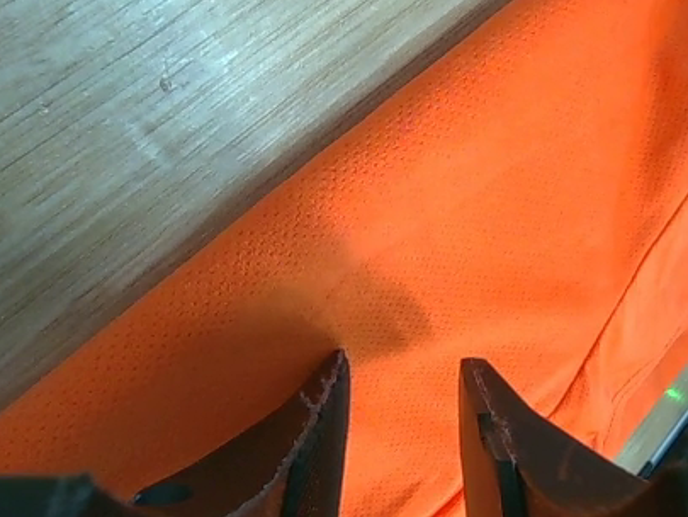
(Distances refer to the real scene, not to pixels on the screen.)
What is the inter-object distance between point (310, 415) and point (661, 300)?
0.18m

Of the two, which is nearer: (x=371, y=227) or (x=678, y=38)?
(x=371, y=227)

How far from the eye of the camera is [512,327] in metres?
0.18

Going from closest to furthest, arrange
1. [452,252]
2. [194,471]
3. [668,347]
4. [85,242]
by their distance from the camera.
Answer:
[194,471], [85,242], [452,252], [668,347]

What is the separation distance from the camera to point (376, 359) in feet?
0.50

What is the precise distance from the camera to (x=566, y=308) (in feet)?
0.63

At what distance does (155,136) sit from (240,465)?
1.98 inches

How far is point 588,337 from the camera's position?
0.681 feet

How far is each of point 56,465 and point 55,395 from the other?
13mm

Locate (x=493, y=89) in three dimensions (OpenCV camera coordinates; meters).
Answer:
(0.033, -0.037, 0.144)

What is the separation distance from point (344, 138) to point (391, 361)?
2.19 inches

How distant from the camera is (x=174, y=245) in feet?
0.37

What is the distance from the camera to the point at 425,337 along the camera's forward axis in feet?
0.52

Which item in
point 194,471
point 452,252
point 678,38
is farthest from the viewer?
point 678,38

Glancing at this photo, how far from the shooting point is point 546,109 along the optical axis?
0.16 m

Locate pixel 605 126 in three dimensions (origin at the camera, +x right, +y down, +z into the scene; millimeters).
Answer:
(72, -36, 177)

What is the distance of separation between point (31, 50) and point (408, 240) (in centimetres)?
8.1

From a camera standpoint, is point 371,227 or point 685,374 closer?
point 371,227

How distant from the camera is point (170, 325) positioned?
11.8 cm

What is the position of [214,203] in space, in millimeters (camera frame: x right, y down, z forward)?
(-21, -9, 115)

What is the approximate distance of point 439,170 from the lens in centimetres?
14.4

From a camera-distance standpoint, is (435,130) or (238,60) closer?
(238,60)
